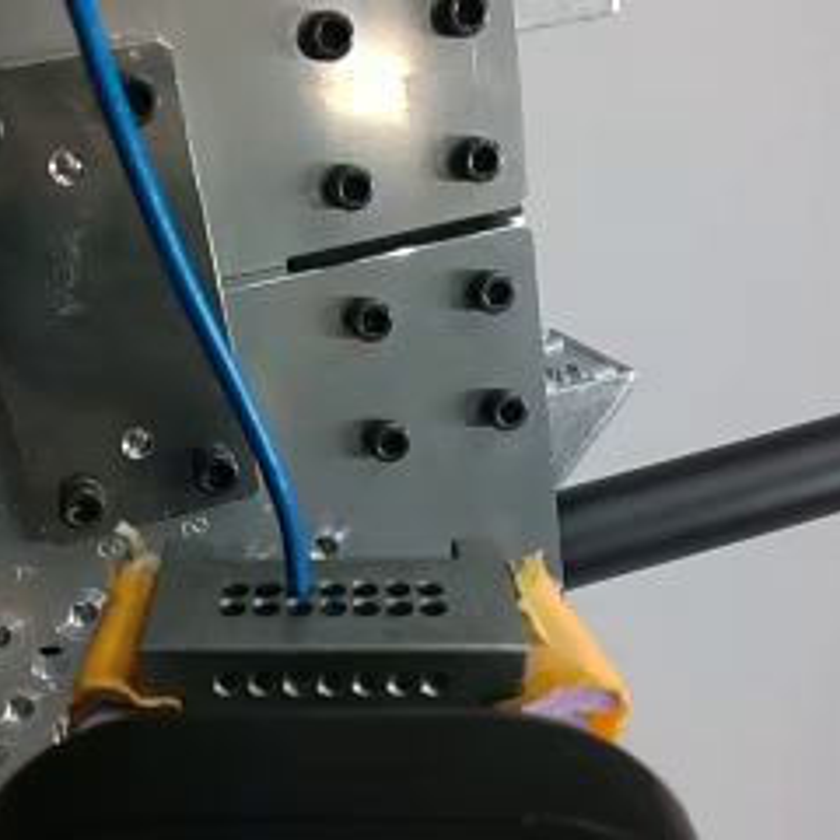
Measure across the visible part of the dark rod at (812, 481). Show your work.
Actual span: about 2.8 cm
Edge pixels: (798, 428), (822, 515)
Span in the image = sqrt((822 - 798)^2 + (515 - 428)^2) = 90 px
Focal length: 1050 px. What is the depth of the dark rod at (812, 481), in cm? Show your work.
Distance from the camera = focal length * actual span / span in the image = 1050 * 2.8 / 90 = 32.7 cm
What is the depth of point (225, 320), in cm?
22.8
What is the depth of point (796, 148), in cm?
29.9
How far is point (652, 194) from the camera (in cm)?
29.2
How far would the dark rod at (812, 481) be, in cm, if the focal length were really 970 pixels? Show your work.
Distance from the camera = focal length * actual span / span in the image = 970 * 2.8 / 90 = 30.2 cm
